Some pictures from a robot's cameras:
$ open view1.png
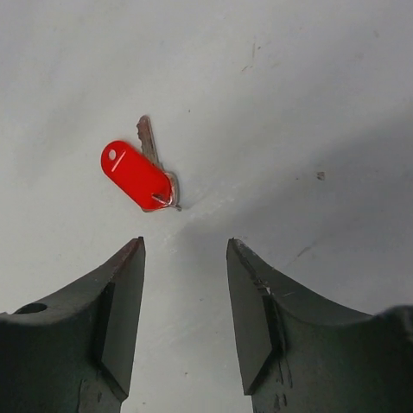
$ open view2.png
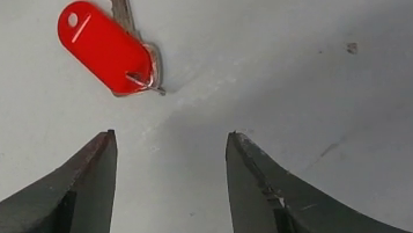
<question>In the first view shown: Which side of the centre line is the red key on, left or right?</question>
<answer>left</answer>
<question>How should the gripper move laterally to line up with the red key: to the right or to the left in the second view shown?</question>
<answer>left</answer>
